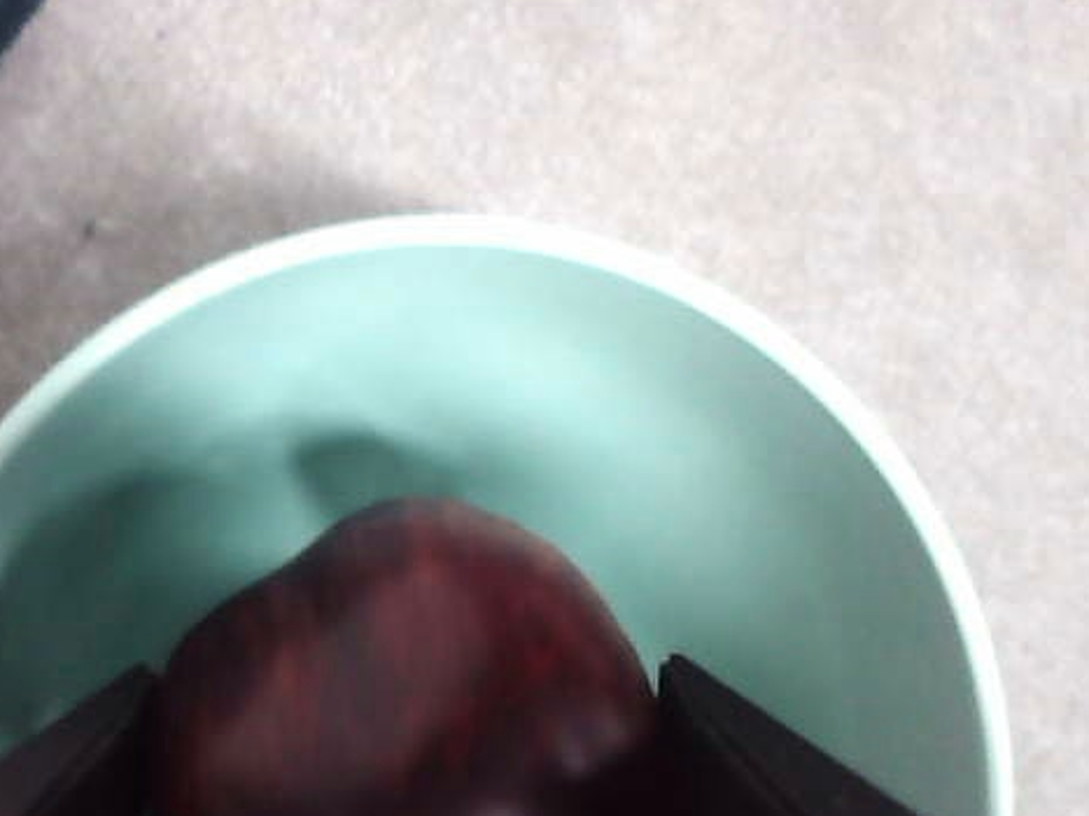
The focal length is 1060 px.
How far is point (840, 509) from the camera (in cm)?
12.9
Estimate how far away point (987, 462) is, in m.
0.180
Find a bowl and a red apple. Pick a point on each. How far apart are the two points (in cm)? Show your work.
Bowl: pixel (530, 371), depth ≈ 15.1 cm
Red apple: pixel (406, 768), depth ≈ 9.6 cm
Offset in the image plane ≈ 4.3 cm
Depth offset = 15.1 − 9.6 = 5.5 cm
Distance = √(offset in the image plane² + depth offset²) = √(4.3² + 5.5²) = 7.0 cm
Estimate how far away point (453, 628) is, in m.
0.104
